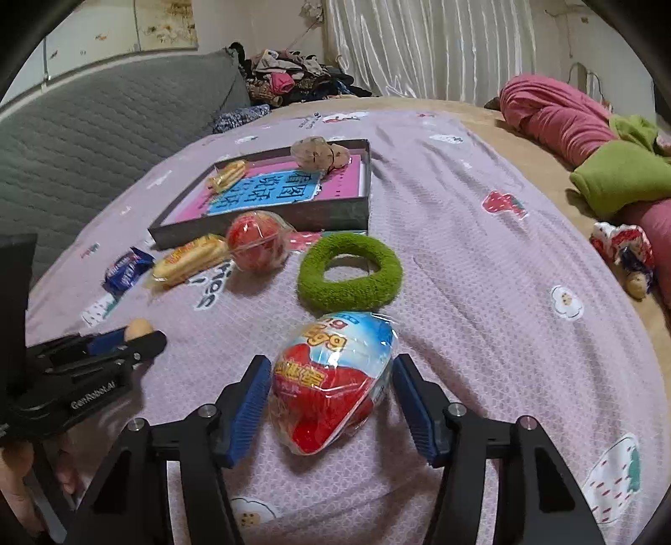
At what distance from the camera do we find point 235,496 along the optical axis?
95mm

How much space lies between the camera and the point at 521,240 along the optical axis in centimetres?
19.7

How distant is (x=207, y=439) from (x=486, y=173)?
43.7 centimetres

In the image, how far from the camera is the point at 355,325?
113 mm

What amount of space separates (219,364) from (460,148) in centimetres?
51.7

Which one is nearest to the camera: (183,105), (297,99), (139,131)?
(139,131)

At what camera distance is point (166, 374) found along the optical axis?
153 millimetres

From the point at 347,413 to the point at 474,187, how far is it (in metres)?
0.319

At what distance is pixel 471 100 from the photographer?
176.5 centimetres

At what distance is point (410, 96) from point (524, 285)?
8.209 feet

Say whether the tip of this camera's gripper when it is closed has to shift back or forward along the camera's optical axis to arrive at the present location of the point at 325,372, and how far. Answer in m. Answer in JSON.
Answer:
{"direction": "back", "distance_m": 0.033}

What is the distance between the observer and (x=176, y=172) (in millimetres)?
543

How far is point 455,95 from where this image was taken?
1754mm

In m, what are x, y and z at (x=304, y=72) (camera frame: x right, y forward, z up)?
(-0.211, 1.373, 1.625)

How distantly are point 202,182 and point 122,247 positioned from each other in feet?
0.623

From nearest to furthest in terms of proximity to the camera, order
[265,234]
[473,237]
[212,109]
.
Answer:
1. [265,234]
2. [473,237]
3. [212,109]

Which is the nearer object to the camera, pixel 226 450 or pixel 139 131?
pixel 226 450

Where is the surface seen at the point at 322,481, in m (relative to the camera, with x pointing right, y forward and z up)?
(-0.005, 0.102, -0.092)

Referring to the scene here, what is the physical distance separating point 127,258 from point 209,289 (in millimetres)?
170

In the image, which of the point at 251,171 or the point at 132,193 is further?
the point at 132,193

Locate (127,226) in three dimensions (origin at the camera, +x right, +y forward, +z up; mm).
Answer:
(-406, 375, 131)

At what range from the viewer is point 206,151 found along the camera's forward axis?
0.622 m

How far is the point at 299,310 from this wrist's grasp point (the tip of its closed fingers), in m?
0.060

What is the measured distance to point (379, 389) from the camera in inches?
4.15

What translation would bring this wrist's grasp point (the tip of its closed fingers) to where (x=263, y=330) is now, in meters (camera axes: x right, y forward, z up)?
(-0.048, 0.041, 0.011)

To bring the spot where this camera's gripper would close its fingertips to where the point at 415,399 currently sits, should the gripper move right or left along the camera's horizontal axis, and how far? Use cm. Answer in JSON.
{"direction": "right", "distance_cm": 2.9}

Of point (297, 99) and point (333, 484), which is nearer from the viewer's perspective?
point (333, 484)
